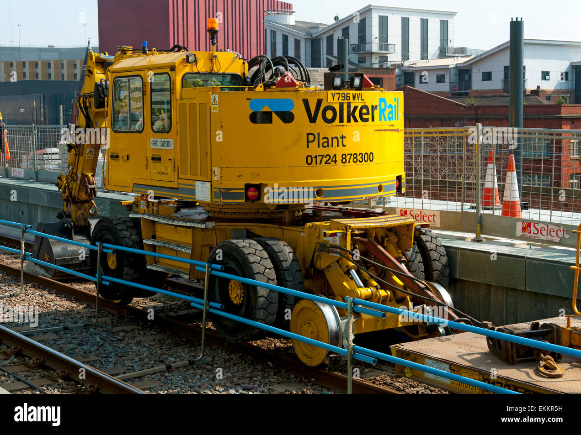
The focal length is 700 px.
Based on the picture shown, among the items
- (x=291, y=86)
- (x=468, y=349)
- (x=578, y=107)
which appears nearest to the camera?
(x=468, y=349)

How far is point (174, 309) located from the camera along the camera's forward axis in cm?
1178

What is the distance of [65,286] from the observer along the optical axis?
42.8 ft

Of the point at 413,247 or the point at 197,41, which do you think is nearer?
the point at 413,247

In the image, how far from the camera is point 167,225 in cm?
1074

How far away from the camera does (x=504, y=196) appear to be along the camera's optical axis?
11.7 meters

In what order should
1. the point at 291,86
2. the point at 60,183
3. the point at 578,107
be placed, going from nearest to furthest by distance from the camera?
the point at 291,86 < the point at 60,183 < the point at 578,107

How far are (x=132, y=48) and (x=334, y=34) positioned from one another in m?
59.0

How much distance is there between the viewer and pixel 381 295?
8574mm

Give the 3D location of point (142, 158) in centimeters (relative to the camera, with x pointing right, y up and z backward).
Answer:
(-223, 90, -1056)

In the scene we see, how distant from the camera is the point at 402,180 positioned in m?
10.4

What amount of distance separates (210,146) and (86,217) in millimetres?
5720

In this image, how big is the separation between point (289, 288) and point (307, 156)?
182 cm

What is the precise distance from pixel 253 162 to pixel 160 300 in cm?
451

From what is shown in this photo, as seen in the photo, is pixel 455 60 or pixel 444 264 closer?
pixel 444 264

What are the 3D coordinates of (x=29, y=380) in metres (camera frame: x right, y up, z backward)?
(-3.14, -1.97, -8.44)

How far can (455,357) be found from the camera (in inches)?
279

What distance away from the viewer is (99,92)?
11264 mm

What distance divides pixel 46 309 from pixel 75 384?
3.93 m

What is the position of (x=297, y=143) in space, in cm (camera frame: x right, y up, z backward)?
(9, 96, -906)

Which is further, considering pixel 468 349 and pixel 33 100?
pixel 33 100

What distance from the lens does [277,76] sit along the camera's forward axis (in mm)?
9789

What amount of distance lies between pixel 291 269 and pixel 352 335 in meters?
2.22
